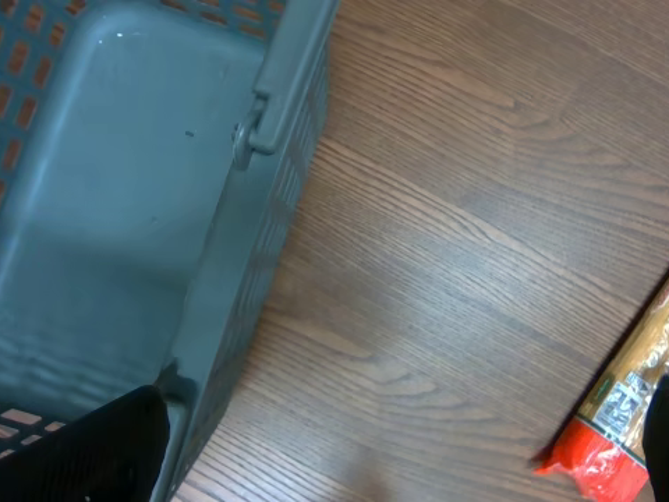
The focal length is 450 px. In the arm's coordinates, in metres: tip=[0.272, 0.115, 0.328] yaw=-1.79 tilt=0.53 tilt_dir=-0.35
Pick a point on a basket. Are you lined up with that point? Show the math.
Basket: pixel (138, 105)
Where the gripper would land: (370, 311)
Gap right in the picture: about -0.216 m
Gap up in the picture: about 0.188 m
Picture right, in the arm's axes = (cos(yaw), sin(yaw)) = (cos(-1.79), sin(-1.79)) = (-0.217, -0.976)
Picture up, in the arm's axes = (-sin(yaw), cos(yaw)) = (0.976, -0.217)
Move = gap right * picture right + gap up * picture up = -0.216 * (-0.217, -0.976) + 0.188 * (0.976, -0.217) = (0.230, 0.170) m
New position = tip + move = (0.272, 0.115) + (0.230, 0.170) = (0.502, 0.285) m
Length of the move = sqrt(0.230^2 + 0.170^2) = 0.286 m
Lined up (within 0.02 m)? 0.286 >= 0.02, so no
